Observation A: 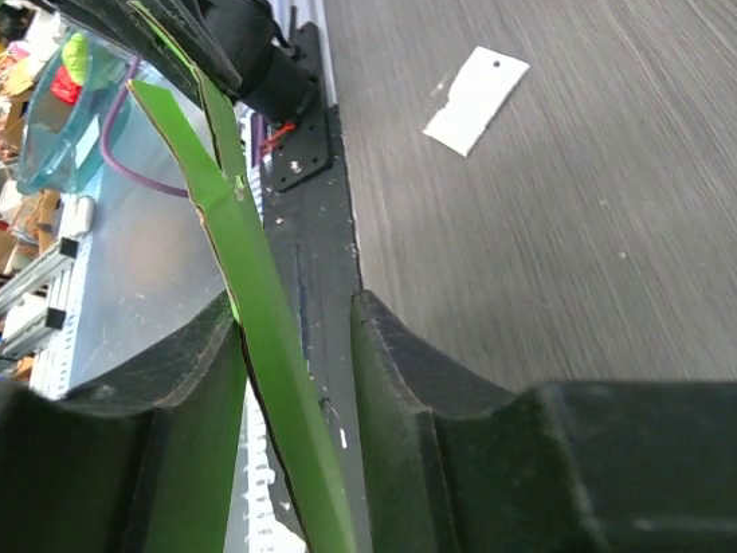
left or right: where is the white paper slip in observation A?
right

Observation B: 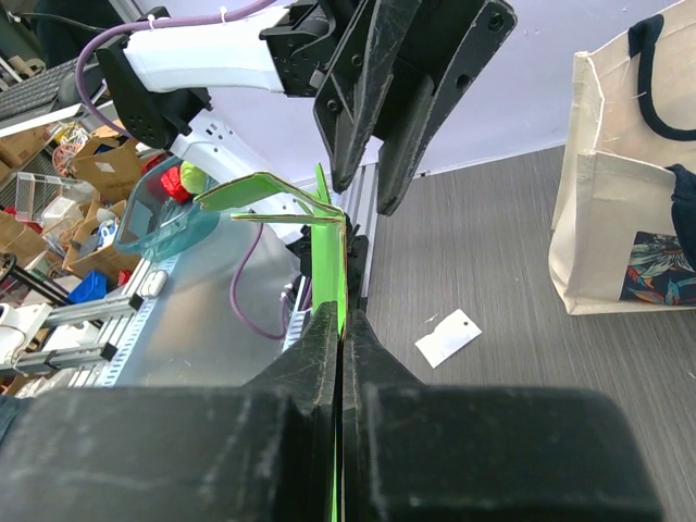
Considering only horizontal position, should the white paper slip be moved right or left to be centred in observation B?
left

